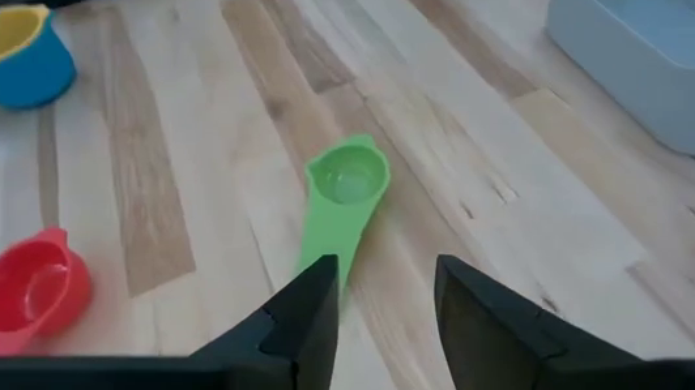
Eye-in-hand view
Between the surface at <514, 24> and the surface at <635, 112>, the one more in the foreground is the surface at <635, 112>.
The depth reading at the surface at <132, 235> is 12 inches.
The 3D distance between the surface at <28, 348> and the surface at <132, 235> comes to 4 inches.
